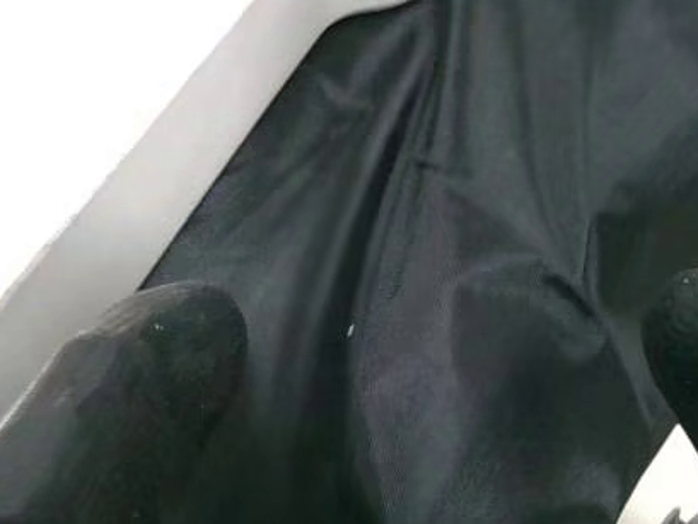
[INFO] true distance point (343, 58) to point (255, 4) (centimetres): 3.6
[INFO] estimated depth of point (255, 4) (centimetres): 13.9
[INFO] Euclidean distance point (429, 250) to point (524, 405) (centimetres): 3.7
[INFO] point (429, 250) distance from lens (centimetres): 14.6
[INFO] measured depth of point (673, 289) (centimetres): 9.1
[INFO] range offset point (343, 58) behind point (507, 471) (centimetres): 4.6
